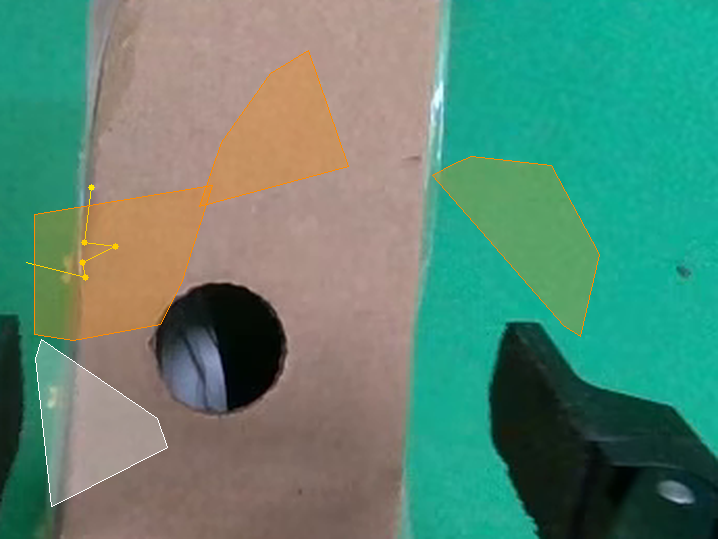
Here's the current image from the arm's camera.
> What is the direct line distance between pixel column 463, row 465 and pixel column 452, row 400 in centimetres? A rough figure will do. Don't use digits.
Three centimetres.
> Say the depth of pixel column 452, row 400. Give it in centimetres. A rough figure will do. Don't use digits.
Thirty-nine centimetres.
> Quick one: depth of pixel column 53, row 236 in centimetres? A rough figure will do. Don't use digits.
Thirty-five centimetres.
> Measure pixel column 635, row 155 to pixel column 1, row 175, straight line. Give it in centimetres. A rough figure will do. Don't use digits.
Twenty-seven centimetres.
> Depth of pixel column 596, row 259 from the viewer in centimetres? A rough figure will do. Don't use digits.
Forty-one centimetres.
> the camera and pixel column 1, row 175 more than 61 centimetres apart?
Nope.
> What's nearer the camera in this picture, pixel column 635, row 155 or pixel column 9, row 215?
Pixel column 9, row 215.
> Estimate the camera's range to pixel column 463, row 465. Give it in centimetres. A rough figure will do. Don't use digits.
Thirty-eight centimetres.
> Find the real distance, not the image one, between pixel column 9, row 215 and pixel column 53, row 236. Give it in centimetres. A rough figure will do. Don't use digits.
Two centimetres.
